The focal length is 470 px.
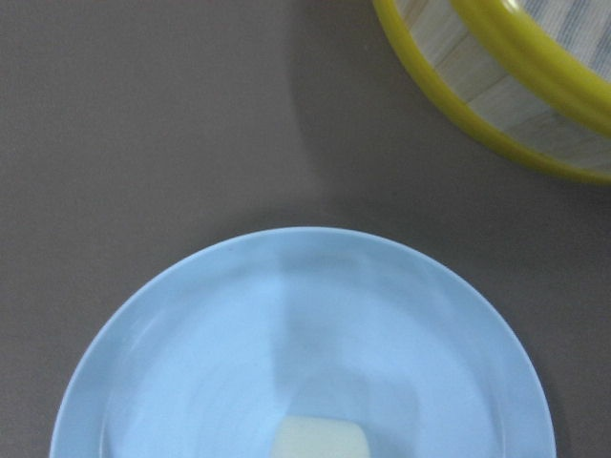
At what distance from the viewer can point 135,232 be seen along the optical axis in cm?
21.2

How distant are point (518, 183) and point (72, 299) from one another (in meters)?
0.22

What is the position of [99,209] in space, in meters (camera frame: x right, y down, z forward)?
(-0.113, -0.009, 0.212)

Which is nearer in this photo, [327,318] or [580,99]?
[580,99]

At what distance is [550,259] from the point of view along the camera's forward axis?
8.93 inches

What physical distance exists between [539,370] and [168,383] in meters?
0.17

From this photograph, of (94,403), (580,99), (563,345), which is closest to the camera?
(580,99)

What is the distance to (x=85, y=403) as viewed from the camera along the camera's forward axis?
0.19 m

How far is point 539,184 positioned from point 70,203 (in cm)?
22.1

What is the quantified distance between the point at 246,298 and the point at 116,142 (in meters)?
0.09

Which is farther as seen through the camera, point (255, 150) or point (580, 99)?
point (255, 150)

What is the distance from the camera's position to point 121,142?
213mm

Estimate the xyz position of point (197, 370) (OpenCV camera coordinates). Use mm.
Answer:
(-66, 63, 206)

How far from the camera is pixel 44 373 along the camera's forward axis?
210mm

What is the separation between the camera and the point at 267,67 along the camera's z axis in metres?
0.22

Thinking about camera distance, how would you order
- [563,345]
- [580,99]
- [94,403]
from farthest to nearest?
[563,345]
[94,403]
[580,99]

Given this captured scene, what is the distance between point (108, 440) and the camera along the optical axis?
0.650 ft

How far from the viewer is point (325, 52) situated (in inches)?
8.69

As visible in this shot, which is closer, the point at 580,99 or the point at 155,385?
the point at 580,99

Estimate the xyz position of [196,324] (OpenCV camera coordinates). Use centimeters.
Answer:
(-6.6, 4.2, 20.5)

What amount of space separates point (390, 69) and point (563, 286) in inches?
5.30

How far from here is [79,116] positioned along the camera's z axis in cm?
21.2

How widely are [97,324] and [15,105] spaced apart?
10.7 centimetres
